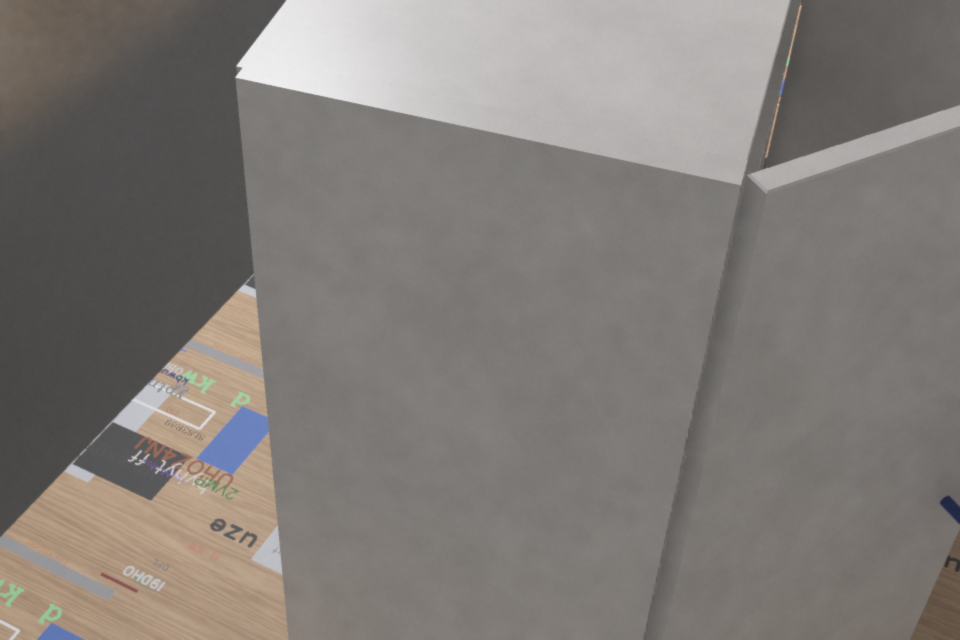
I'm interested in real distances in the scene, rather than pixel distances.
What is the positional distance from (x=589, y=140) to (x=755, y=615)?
375 mm

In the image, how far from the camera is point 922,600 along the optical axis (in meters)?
0.970

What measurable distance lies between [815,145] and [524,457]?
1.557ft

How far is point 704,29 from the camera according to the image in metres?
0.667

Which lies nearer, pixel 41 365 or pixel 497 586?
pixel 497 586

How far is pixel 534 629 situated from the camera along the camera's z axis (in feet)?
2.754

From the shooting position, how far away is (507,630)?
84.8 cm

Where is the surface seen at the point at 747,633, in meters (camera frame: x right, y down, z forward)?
(0.163, 0.191, 0.861)

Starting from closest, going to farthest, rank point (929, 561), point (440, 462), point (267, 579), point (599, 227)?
point (599, 227), point (440, 462), point (929, 561), point (267, 579)

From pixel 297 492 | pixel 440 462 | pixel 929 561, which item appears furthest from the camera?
pixel 929 561

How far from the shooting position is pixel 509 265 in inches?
25.59

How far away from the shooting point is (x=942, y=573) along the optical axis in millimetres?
1056

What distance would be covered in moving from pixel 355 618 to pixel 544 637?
0.125 meters

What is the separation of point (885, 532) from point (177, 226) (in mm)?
885

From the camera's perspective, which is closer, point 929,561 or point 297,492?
point 297,492

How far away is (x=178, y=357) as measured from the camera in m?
1.183

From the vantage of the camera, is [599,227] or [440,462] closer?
[599,227]

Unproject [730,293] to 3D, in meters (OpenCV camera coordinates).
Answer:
(0.111, -0.012, 0.630)

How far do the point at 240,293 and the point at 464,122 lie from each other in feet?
2.200

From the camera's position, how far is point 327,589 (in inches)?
34.47

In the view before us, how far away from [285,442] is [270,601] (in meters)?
0.265

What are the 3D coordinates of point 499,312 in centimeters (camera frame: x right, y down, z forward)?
(0.9, -0.4, 67.2)

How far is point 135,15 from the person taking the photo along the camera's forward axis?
130.6 cm
